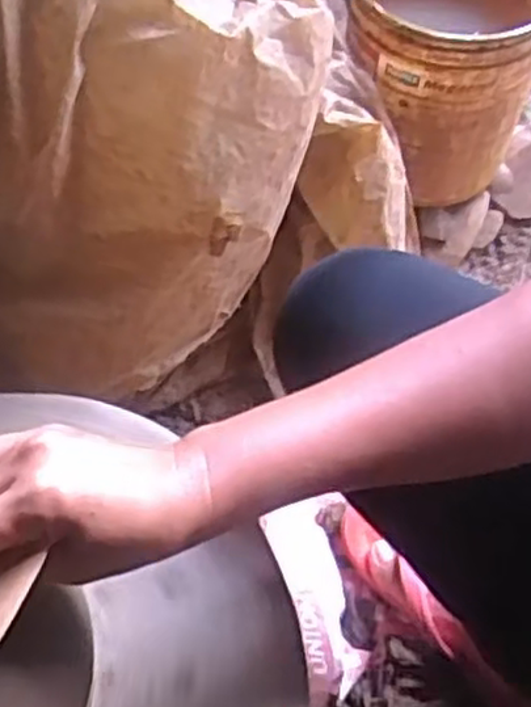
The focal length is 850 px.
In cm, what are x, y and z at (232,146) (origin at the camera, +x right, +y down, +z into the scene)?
(-2.0, -12.9, 52.1)

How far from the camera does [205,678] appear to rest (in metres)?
0.464

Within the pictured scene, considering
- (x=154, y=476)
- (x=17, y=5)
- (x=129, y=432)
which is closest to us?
(x=154, y=476)

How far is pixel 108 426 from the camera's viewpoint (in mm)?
538

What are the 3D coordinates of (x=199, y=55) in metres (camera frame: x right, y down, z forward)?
(-0.037, -0.168, 0.469)

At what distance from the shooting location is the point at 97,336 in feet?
1.883

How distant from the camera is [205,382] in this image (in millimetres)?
756

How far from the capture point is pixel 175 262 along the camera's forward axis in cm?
55.5

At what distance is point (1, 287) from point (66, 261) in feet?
0.146

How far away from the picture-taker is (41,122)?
45.7 cm

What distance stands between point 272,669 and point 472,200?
491 millimetres

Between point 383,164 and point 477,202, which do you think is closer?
point 383,164

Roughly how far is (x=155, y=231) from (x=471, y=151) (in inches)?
12.94

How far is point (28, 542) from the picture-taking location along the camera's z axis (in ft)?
1.111

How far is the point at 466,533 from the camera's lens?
477mm

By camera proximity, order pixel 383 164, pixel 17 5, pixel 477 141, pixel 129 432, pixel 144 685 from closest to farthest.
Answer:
1. pixel 17 5
2. pixel 144 685
3. pixel 129 432
4. pixel 383 164
5. pixel 477 141

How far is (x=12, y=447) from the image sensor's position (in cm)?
35.7

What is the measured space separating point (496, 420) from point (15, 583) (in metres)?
0.212

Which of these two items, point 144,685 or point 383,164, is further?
point 383,164

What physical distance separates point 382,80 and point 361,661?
1.528ft

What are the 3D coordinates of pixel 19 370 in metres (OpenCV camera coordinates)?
(-0.170, 0.011, 0.589)

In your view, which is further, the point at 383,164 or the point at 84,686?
the point at 383,164

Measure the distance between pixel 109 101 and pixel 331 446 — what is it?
0.818 feet
